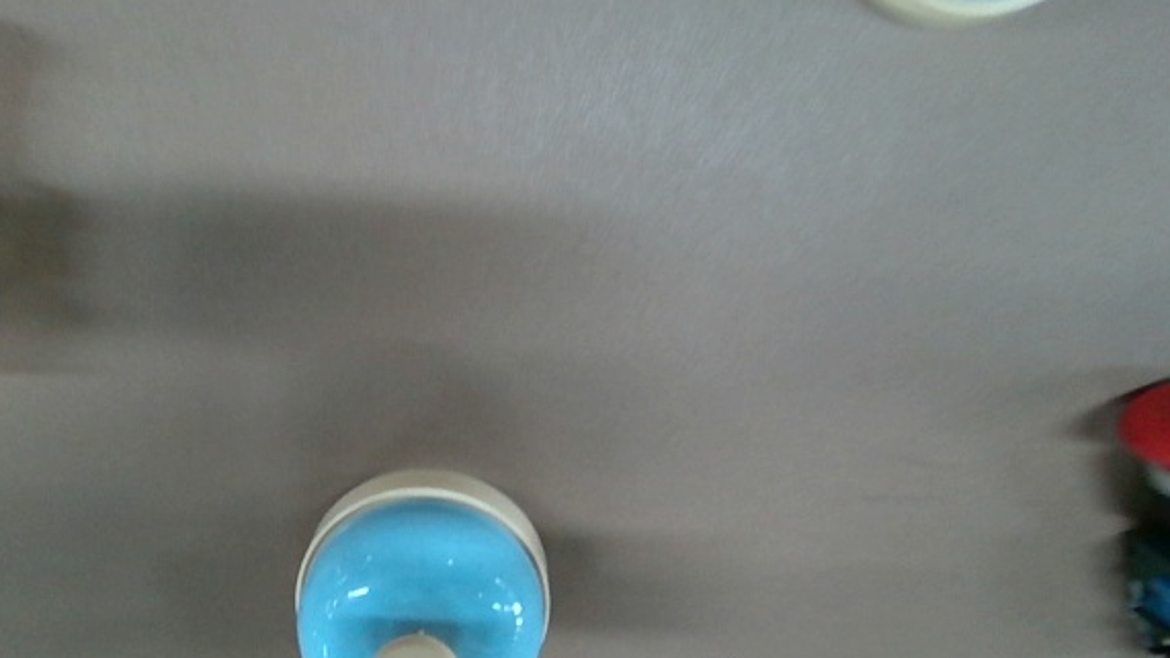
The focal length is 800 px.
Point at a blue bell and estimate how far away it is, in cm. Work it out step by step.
Pixel: (423, 605)
Edges: (296, 605), (550, 605)
Apparent size = 550 - 296 = 254 px
True size ≈ 5.8 cm
Distance = focal length × true size / apparent size = 800 × 5.8 / 254 = 18.3 cm
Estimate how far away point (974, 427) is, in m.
0.20
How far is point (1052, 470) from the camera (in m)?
0.20
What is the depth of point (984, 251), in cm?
18.7
